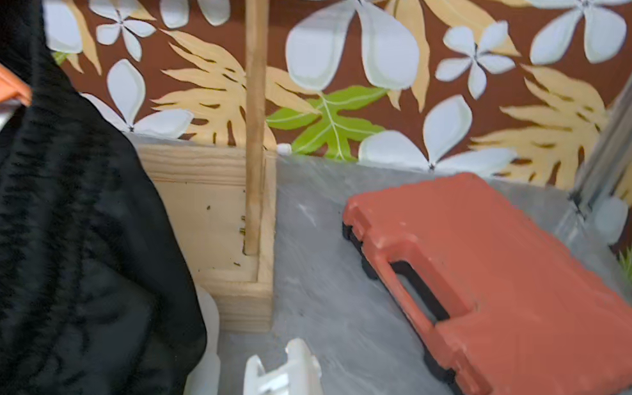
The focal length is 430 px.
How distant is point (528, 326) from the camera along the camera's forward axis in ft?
1.31

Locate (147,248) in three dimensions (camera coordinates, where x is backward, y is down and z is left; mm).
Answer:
(-214, 25, 88)

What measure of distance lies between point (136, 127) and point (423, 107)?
46.8 cm

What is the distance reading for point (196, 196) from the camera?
56.4 cm

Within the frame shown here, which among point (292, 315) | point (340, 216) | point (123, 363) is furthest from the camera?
point (340, 216)

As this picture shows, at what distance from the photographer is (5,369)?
169 mm

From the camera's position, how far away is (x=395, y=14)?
0.59 m

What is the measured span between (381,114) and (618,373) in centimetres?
41.0

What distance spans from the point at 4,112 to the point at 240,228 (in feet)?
1.16

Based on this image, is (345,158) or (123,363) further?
(345,158)

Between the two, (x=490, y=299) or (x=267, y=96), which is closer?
(x=490, y=299)

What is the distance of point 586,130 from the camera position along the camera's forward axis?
0.66 metres

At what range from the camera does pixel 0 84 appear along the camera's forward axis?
17.6 centimetres

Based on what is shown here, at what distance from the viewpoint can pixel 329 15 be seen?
0.59 m

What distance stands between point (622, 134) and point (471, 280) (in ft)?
1.19

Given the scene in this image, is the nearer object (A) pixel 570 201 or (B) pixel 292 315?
(B) pixel 292 315

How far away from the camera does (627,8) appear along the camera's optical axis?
0.57 meters

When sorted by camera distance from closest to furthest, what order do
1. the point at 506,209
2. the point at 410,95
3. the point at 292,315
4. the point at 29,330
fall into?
the point at 29,330 → the point at 292,315 → the point at 506,209 → the point at 410,95

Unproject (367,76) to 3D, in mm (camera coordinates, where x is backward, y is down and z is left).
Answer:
(-638, -162, -69)

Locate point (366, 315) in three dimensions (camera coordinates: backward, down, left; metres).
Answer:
(-0.458, 0.115, -0.050)

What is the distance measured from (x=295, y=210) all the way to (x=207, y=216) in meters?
0.12

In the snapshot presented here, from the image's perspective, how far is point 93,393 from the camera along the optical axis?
19.2 cm

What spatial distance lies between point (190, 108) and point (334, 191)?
271mm
